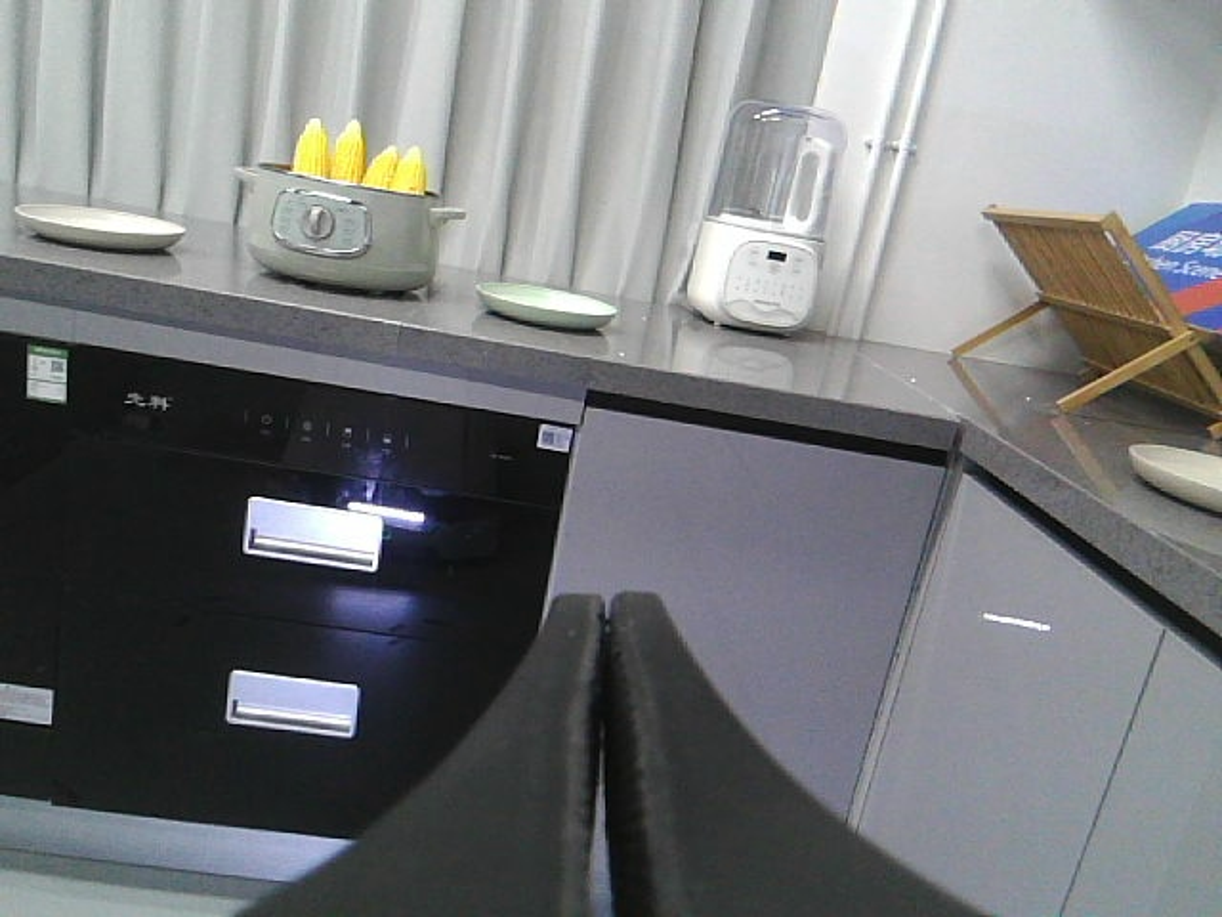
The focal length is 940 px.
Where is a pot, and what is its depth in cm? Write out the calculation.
Location: (337, 234)
Endpoints: (249, 214), (436, 249)
Apparent span = sqrt((436 - 249)**2 + (249 - 214)**2) = 190 px
True span ~ 25.0 cm
Distance from the camera = focal length * true span / apparent span = 940 * 25.0 / 190 = 123.7 cm
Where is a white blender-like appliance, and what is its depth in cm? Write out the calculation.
Location: (757, 258)
Endpoints: (745, 328), (785, 108)
Apparent span = sqrt((785 - 745)**2 + (328 - 108)**2) = 224 px
True span ~ 35.9 cm
Distance from the camera = focal length * true span / apparent span = 940 * 35.9 / 224 = 150.7 cm
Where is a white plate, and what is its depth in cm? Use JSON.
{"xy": [96, 228], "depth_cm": 119.9}
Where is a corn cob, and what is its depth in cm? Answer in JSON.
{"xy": [312, 153], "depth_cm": 129.9}
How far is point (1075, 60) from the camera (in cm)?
165.7
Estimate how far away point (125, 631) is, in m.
1.193
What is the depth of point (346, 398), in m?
1.108
